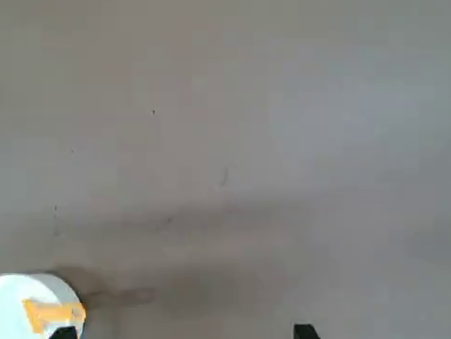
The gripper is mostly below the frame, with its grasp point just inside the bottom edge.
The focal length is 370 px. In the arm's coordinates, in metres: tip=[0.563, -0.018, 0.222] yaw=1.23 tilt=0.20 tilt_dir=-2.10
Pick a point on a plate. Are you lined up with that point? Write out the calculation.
Plate: pixel (11, 326)
Spot straight below the gripper: (243, 235)
Gap right in the picture ~ -0.265 m
Gap up in the picture ~ -0.109 m
Picture right, in the arm's axes = (cos(yaw), sin(yaw)) = (cos(1.23), sin(1.23)) = (0.334, 0.942)
Picture up, in the arm's axes = (-sin(yaw), cos(yaw)) = (-0.942, 0.334)
Move = gap right * picture right + gap up * picture up = -0.265 * (0.334, 0.942) + (-0.109) * (-0.942, 0.334) = (0.014, -0.286) m
Goal = tip + move = (0.563, -0.018) + (0.014, -0.286) = (0.577, -0.304) m
Distance to move = sqrt(0.014**2 + (-0.286)**2) = 0.286 m
Lined up (within 0.02 m)? 0.286 >= 0.02, so no
